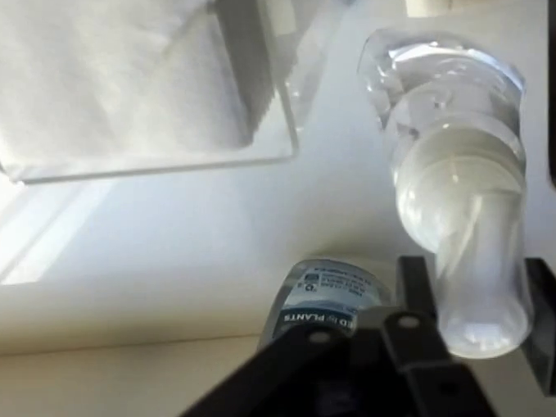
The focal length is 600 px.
true distance pixel (x=503, y=297) to pixel (x=51, y=95) (mm): 135
measured distance pixel (x=338, y=30) to pixel (x=79, y=256) (mm): 251
pixel (x=503, y=297) camera range (mm): 150
pixel (x=51, y=95)/pixel (x=79, y=256) closer to camera: pixel (x=51, y=95)
pixel (x=21, y=365) camera range (mm): 510
range to pixel (x=204, y=246) (mm): 429
farthest of pixel (x=183, y=76) and pixel (x=338, y=30): pixel (x=338, y=30)
